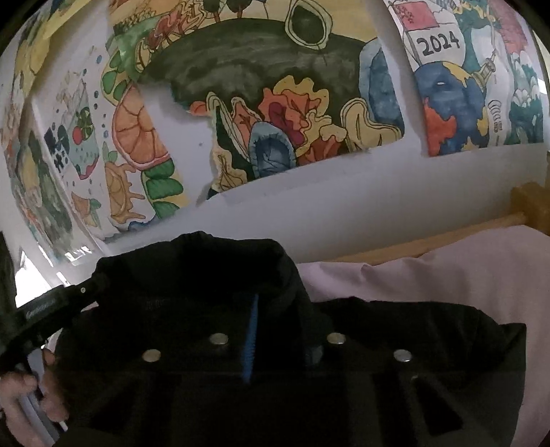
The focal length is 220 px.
Q: Looking at this photo, what's the depth of the surface at <428, 382>?
A: 0.043 m
Q: Tell me if the surface at <221, 93> is farther away than the surface at <289, 178>.
A: no
Q: So is the surface at <256, 89> further from the camera than 0.1 m, would you say?
A: yes
